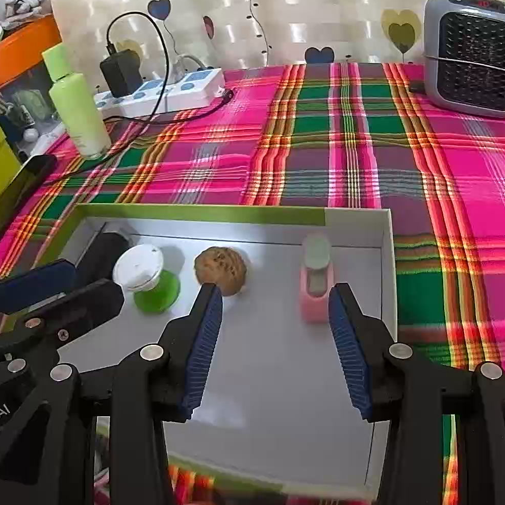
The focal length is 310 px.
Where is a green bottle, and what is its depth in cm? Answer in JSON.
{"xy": [76, 103], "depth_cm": 29.8}
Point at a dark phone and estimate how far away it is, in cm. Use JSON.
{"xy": [17, 190], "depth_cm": 32.5}
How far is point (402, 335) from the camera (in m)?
0.15
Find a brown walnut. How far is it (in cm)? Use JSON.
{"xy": [222, 269], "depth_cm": 17.3}
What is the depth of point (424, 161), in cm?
24.5
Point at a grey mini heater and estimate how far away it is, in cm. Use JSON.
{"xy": [476, 50], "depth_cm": 23.0}
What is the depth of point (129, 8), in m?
0.44
